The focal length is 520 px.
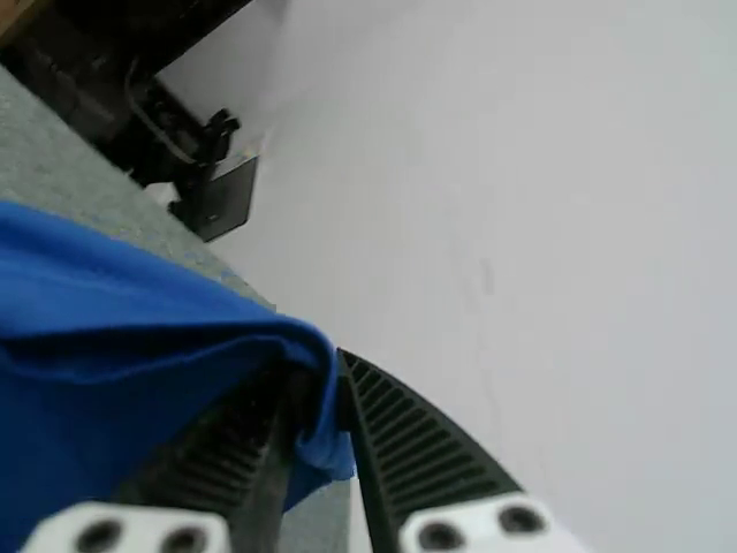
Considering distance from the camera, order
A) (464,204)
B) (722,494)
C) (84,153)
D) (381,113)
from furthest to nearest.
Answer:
1. (381,113)
2. (464,204)
3. (84,153)
4. (722,494)

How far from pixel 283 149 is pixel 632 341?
660 mm

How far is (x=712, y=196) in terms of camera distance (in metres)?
0.48

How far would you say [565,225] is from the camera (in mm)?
548

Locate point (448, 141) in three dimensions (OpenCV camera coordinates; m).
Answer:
(0.115, -0.175, 0.702)

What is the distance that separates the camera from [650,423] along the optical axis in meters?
0.43

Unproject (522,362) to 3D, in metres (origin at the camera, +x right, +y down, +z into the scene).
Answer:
(0.156, 0.088, 0.513)

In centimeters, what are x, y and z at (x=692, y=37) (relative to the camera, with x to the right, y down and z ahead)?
(35.5, -25.2, 56.2)

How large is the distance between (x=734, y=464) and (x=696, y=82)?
37.5 centimetres

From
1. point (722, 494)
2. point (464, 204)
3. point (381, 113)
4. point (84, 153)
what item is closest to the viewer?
point (722, 494)

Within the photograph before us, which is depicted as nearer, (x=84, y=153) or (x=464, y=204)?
(x=84, y=153)

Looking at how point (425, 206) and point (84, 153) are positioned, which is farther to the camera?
point (425, 206)

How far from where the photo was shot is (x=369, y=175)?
76.7cm

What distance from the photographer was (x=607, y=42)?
62.4 cm

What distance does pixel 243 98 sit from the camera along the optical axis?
109.2 centimetres

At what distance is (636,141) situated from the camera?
0.55 meters

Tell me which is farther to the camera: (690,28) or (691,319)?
(690,28)

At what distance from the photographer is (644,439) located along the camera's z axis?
0.42 meters

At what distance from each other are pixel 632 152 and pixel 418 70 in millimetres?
377

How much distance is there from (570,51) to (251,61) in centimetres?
72.5

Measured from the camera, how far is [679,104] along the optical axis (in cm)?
53.5

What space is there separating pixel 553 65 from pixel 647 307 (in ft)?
1.14

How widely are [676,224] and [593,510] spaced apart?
265 millimetres
